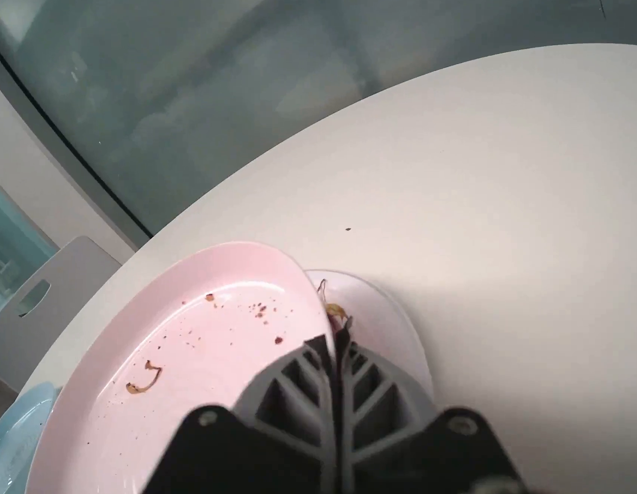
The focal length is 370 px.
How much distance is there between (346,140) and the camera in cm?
51.1

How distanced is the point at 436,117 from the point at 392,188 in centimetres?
13.4

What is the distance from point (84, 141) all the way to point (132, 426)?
3.804 feet

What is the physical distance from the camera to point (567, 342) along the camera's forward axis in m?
0.146

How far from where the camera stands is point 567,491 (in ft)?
0.348

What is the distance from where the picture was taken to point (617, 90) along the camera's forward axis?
0.837ft

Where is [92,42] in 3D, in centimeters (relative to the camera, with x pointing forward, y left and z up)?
(83.0, 57.3, 51.2)

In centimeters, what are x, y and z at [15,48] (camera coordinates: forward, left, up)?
(90.9, 90.4, 58.6)

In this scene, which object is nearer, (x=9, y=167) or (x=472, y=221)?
(x=472, y=221)

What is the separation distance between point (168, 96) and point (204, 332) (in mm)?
836

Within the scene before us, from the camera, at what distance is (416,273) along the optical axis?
234mm

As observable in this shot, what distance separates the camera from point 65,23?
0.810 m

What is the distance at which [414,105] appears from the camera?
0.476 m

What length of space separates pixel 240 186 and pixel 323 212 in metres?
0.295

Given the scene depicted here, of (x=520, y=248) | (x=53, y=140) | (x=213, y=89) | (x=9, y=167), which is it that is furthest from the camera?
(x=9, y=167)

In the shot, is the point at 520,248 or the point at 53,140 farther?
the point at 53,140

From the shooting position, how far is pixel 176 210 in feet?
3.842

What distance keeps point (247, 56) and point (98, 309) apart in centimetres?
57.2

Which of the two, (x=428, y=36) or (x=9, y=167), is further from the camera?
(x=9, y=167)

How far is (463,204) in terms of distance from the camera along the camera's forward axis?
0.858 feet

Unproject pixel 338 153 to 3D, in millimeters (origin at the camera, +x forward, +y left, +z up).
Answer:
(493, -27, 129)

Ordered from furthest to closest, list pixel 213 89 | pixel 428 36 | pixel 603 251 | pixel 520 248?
pixel 213 89
pixel 428 36
pixel 520 248
pixel 603 251

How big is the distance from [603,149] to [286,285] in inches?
9.02
